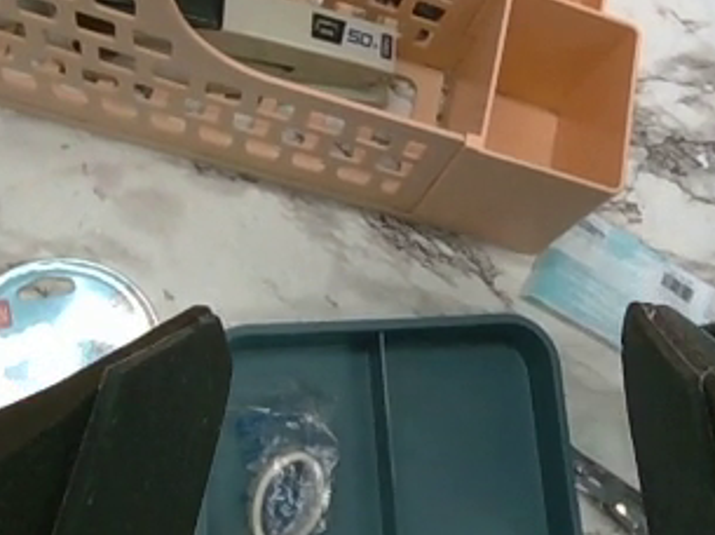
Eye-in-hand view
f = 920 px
**So how far away from us is the spot at column 336, row 533 in this picture? Answer in centimetres. Answer in a sentence.**
Looking through the camera, the spot at column 336, row 533 is about 38.4 centimeters away.

**What's the distance to the spot at column 500, row 188 from the camera position? Answer in centimetres. Answer in a sentence.**
Relative to the camera, the spot at column 500, row 188 sits at a depth of 38.5 centimeters.

**Which is nearer to the camera, would you say: the spot at column 200, row 472 or the spot at column 45, row 522? Answer in a sentence.**
Checking the spot at column 200, row 472 against the spot at column 45, row 522, the one with less depth is the spot at column 45, row 522.

**Tell me the distance between the camera and the spot at column 472, row 45. Answer in centimetres. Answer in a sentence.**
The z-distance from the camera to the spot at column 472, row 45 is 41.8 centimeters.

**Work out how far the spot at column 343, row 146 is from the camera's viewpoint. Answer in centimetres. Answer in a sentence.**
The z-distance from the camera to the spot at column 343, row 146 is 39.8 centimeters.

